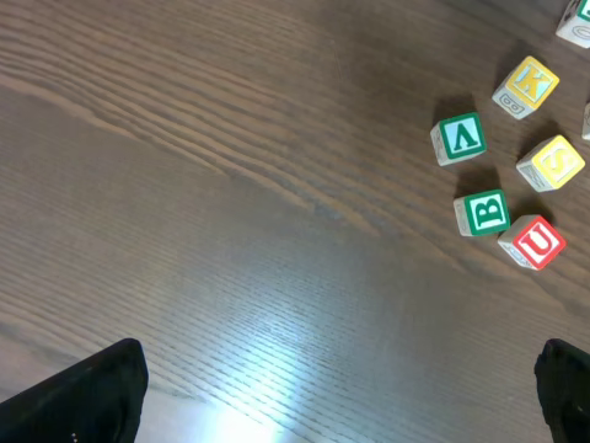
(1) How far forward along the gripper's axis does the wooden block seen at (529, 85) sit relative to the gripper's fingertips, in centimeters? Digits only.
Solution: 24.0
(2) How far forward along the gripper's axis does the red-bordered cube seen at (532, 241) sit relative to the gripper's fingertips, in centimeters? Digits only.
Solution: 18.8
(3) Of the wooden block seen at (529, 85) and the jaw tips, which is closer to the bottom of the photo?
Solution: the jaw tips
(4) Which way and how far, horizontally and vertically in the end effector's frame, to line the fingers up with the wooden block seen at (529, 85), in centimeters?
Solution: 14.3 right, then 3.3 up
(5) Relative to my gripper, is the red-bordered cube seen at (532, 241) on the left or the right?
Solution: right
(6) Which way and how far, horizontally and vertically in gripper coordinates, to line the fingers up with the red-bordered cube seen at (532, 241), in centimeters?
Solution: 14.5 right, then 7.1 down
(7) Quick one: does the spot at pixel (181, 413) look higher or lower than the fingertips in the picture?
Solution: lower
